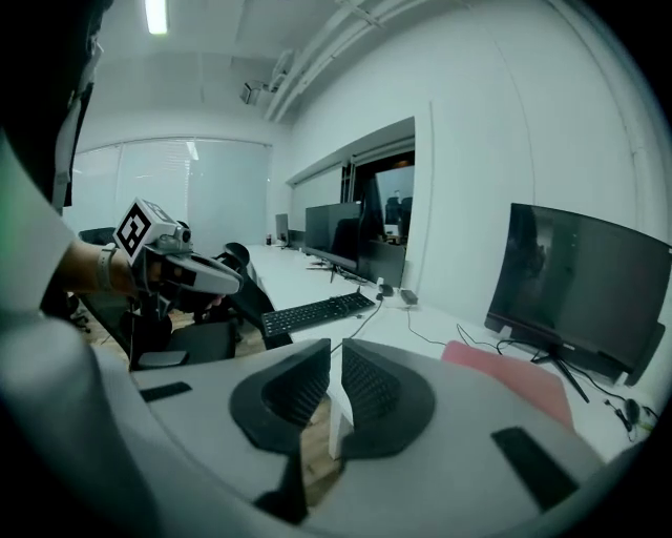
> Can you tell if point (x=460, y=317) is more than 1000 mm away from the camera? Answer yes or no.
No.
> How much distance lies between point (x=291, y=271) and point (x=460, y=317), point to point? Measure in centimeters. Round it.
106 cm.
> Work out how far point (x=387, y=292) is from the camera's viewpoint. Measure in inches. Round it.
28 in.
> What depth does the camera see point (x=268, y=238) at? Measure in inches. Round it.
92 in.
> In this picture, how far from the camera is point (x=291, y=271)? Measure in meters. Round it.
1.13 m.
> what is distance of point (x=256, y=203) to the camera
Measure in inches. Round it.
87 in.
